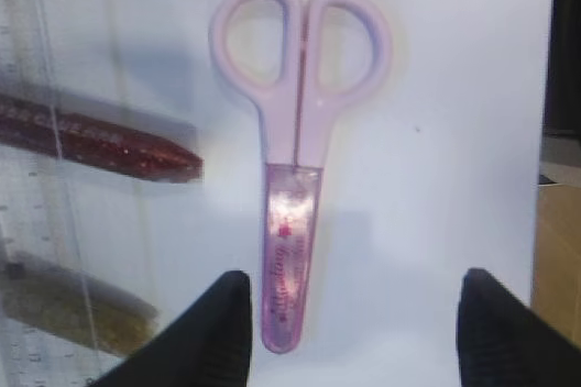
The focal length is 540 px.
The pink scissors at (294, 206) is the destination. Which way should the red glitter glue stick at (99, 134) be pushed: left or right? right
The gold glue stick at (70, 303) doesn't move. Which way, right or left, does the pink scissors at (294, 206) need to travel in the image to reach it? left
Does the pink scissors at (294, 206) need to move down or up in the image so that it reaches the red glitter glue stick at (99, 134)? up
